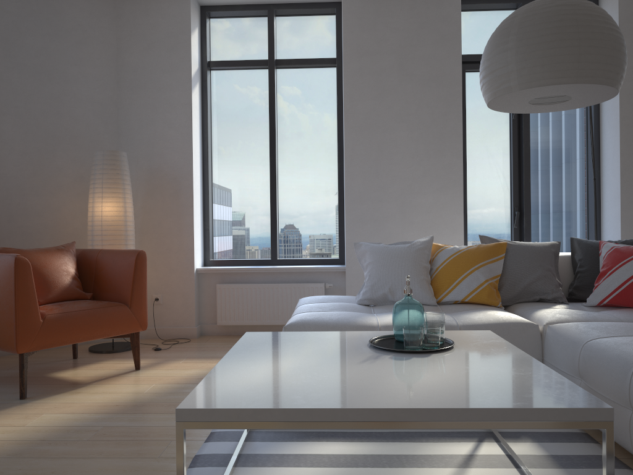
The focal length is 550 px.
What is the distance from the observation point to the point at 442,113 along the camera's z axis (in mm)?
4633

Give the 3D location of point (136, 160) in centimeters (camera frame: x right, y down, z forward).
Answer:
(-155, -66, 473)

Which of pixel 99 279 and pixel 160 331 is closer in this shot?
pixel 99 279

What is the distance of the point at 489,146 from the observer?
508 cm

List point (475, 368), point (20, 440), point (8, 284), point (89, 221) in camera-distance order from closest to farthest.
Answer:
point (475, 368), point (20, 440), point (8, 284), point (89, 221)

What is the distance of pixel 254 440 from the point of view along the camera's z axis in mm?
2318

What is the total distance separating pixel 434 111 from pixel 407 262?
1.73m

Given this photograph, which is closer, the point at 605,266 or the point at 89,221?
the point at 605,266

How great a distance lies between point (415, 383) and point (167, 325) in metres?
3.52

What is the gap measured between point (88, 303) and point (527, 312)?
8.72 ft

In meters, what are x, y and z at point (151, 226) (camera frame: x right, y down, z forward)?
(-1.42, -0.09, 4.73)

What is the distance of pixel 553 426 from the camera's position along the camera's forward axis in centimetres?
135

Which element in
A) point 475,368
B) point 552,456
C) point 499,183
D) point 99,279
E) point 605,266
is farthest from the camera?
point 499,183

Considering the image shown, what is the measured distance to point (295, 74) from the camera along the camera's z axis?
5.14 m

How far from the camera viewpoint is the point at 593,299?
3265 millimetres

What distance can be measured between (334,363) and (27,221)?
3.36 metres

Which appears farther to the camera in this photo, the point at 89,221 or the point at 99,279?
the point at 89,221

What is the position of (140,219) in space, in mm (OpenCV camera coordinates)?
(-1518, -157, 4733)

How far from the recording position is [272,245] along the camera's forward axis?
198 inches

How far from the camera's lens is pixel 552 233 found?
5.06 meters

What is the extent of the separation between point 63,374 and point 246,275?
175 cm

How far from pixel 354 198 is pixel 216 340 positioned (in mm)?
1673

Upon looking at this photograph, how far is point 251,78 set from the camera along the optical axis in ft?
16.9
